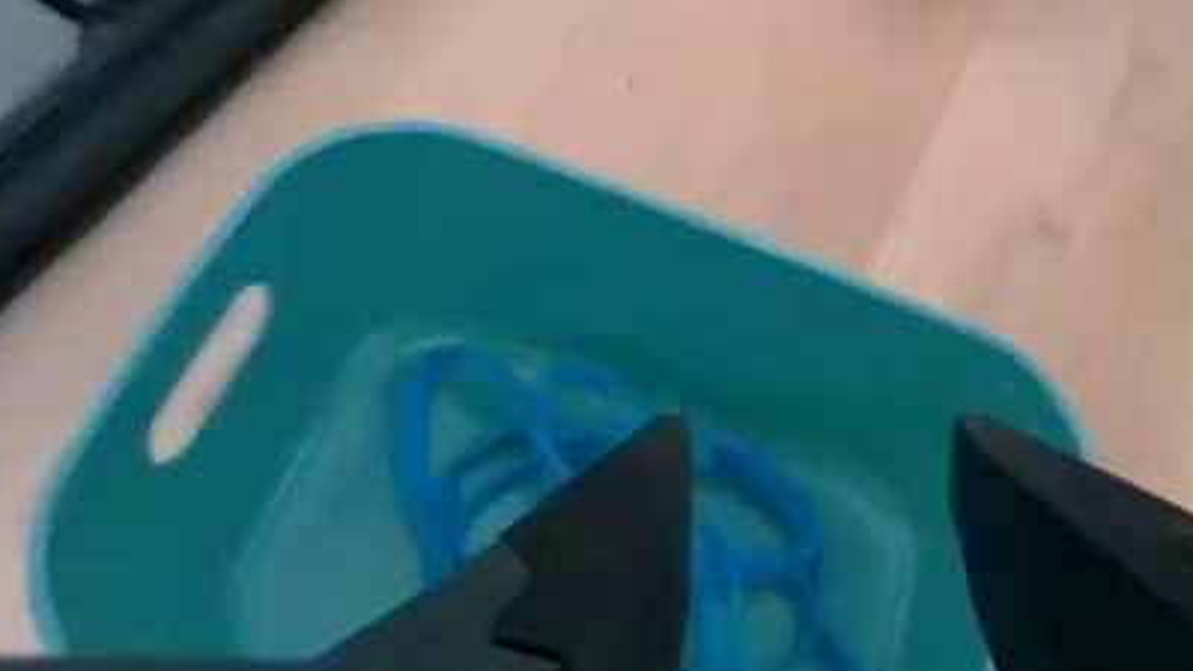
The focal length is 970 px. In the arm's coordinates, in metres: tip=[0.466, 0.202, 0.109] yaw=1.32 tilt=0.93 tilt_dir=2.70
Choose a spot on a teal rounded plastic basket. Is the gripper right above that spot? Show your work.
Teal rounded plastic basket: at (222, 362)
Going straight down, the gripper lands at: (665, 669)
Error right in the image ≈ -0.088 m
Error up in the image ≈ 0.041 m
Image right, in the arm's axes = (cos(yaw), sin(yaw)) = (cos(1.32), sin(1.32)) = (0.248, 0.969)
Image up, in the arm's axes = (-sin(yaw), cos(yaw)) = (-0.969, 0.248)
Move = error right × image right + error up × image up = -0.088 × (0.248, 0.969) + 0.041 × (-0.969, 0.248) = (-0.062, -0.075) m
Target = tip + move = (0.466, 0.202) + (-0.062, -0.075) = (0.404, 0.127) m
Distance to move = √((-0.062)² + (-0.075)²) = 0.097 m
Lined up (within 0.02 m)? 0.097 ≥ 0.02, so no
